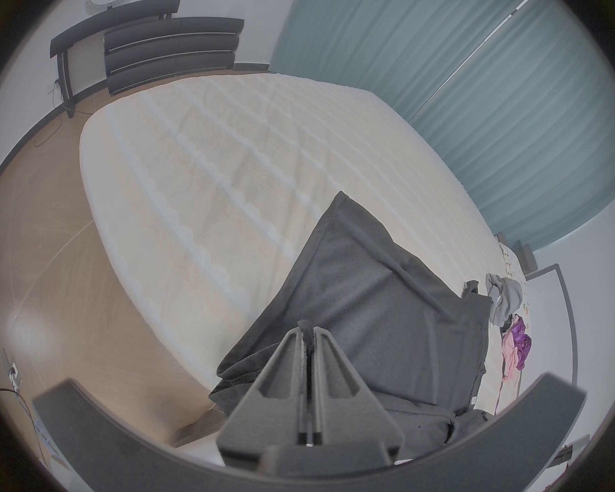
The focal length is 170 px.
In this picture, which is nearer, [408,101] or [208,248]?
[208,248]

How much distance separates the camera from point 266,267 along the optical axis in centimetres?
18.4

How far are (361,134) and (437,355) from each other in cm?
55.5

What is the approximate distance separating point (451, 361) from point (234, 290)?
1.362ft

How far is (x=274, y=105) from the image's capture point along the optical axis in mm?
322

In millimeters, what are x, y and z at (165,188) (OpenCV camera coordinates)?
(-169, -68, 164)

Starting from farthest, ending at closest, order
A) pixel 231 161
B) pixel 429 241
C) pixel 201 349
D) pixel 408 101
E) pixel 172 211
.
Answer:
pixel 408 101, pixel 429 241, pixel 231 161, pixel 172 211, pixel 201 349

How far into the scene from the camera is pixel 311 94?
43.8 cm

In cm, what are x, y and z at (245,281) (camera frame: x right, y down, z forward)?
(-6.4, 3.6, 16.9)

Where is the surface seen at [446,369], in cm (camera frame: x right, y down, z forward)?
(26.6, 23.8, 22.7)

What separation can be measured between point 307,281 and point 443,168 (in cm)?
107.8

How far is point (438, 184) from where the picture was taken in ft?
1.881

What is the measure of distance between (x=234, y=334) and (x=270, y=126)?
13.36 inches

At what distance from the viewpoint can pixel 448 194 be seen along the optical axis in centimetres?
59.1

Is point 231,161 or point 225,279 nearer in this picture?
point 225,279

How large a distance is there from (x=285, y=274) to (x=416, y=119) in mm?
1606

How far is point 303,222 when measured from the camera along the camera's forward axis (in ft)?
0.740

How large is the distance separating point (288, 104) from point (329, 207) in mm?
317

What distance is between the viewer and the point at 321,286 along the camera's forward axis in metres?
0.197

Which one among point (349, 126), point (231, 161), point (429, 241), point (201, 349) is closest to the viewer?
point (201, 349)

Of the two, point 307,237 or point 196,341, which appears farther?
point 307,237

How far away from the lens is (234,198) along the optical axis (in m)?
0.198

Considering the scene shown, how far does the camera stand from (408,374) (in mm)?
194
